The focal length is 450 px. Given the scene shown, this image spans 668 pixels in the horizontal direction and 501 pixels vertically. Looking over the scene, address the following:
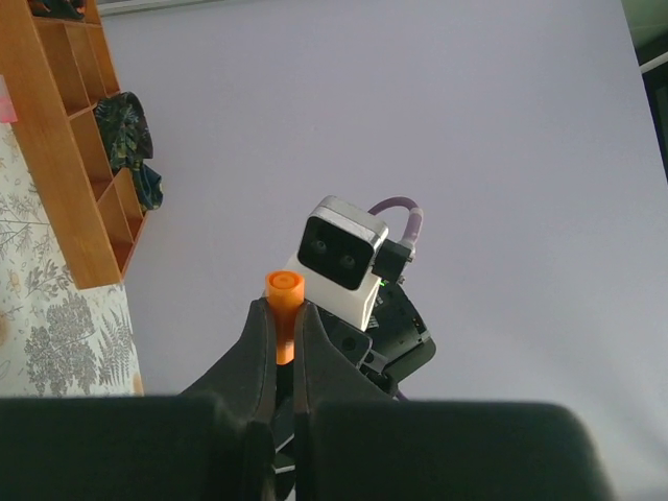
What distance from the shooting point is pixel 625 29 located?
0.860 metres

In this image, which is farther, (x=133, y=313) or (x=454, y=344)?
(x=454, y=344)

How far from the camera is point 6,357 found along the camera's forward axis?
311 millimetres

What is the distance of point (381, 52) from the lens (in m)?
0.790

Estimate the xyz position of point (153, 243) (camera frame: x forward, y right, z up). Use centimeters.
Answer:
(71.1, -29.5, 1.1)

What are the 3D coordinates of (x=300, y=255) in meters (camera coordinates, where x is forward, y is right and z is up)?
(0.262, -0.020, -0.003)

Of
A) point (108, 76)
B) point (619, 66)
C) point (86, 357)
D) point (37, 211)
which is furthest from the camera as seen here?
point (619, 66)

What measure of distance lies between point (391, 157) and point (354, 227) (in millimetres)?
567

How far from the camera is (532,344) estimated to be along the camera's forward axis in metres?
0.813

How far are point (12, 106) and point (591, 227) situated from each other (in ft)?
2.876

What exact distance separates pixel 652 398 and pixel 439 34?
751 mm

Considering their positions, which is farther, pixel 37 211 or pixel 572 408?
pixel 572 408

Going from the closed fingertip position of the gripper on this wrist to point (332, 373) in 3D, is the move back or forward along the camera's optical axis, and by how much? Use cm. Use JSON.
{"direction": "back", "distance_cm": 6.1}

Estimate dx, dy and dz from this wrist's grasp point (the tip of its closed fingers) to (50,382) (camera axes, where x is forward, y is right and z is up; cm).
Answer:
(22.0, -23.3, -9.5)

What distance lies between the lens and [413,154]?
793 millimetres

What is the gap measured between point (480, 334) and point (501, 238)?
0.172 metres

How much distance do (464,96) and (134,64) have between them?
0.569m

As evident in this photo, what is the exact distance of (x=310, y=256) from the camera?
261 millimetres

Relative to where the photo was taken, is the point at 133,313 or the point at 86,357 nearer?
the point at 86,357

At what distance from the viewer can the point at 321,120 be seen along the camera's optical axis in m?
0.770

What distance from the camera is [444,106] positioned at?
0.803 m

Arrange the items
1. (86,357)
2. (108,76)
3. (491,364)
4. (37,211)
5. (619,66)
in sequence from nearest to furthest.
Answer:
(37,211) < (86,357) < (108,76) < (491,364) < (619,66)

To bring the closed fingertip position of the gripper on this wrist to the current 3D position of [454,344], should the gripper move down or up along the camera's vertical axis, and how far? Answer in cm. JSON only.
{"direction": "down", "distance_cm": 14.3}

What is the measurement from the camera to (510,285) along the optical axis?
2.660ft

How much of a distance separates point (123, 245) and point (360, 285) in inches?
14.98

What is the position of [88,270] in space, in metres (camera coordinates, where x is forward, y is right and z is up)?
(0.453, -0.261, -0.021)

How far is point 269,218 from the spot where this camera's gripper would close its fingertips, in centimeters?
61.2
